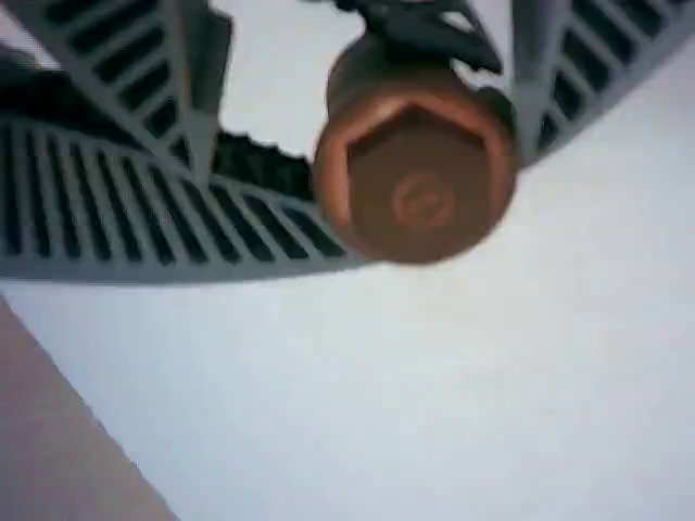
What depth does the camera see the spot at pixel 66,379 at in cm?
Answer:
21.6
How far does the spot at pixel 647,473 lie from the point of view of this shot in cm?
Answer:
31.7
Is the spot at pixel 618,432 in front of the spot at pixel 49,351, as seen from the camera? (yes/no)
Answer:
no
